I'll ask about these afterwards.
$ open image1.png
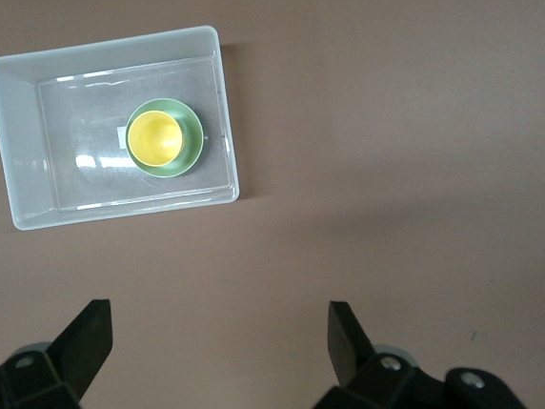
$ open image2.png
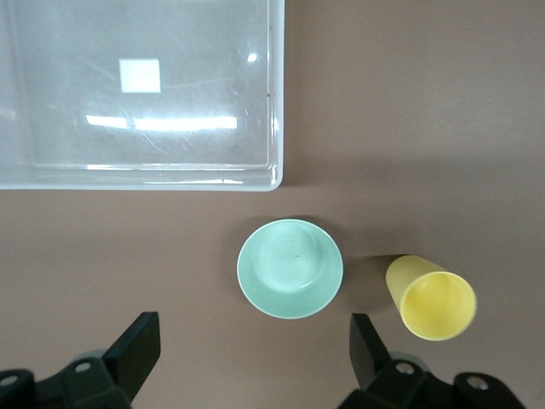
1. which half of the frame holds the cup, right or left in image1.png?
left
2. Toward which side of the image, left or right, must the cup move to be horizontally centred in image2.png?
left
